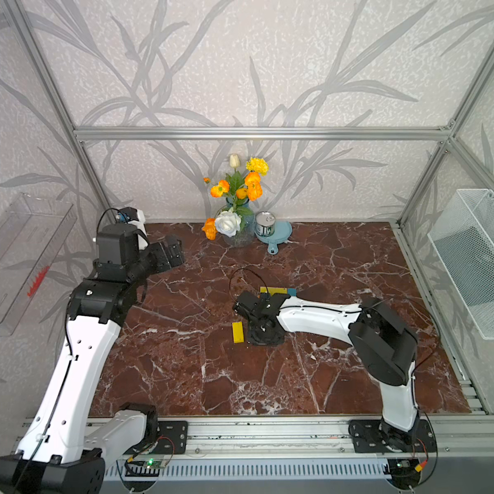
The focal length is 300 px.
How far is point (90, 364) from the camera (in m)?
0.423
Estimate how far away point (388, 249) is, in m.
1.151
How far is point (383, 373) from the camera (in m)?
0.508
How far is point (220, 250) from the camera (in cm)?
114.1
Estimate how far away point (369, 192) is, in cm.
118.6
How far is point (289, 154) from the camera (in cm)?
104.9
